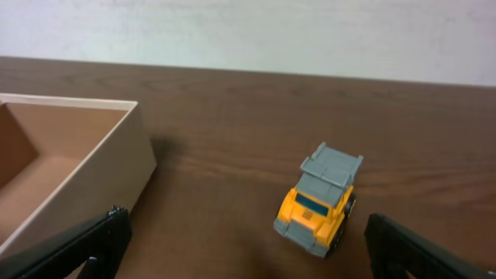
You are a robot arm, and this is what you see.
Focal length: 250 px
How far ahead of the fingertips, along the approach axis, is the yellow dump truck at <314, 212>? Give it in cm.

11.3cm.

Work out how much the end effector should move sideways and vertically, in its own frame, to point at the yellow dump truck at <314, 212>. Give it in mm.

Right: 63mm, then down: 89mm.

